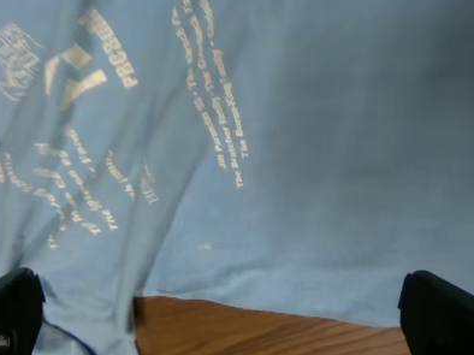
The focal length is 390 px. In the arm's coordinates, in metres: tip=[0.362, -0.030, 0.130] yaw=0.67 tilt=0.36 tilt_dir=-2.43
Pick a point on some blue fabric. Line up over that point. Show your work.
Blue fabric: at (383, 59)
Where the gripper would land: (313, 108)
Gap right in the image ≈ 0.031 m
Gap up in the image ≈ 0.030 m
Image right, in the arm's axes = (cos(yaw), sin(yaw)) = (cos(0.67), sin(0.67)) = (0.784, 0.621)
Image up, in the arm's axes = (-sin(yaw), cos(yaw)) = (-0.621, 0.784)
Move = gap right × image right + gap up × image up = 0.031 × (0.784, 0.621) + 0.030 × (-0.621, 0.784) = (0.006, 0.043) m
Target = tip + move = (0.362, -0.030) + (0.006, 0.043) = (0.368, 0.013) m
Length of the move = √(0.006² + 0.043²) = 0.043 m
Already lined up (within 0.02 m)? 0.043 ≥ 0.02, so no
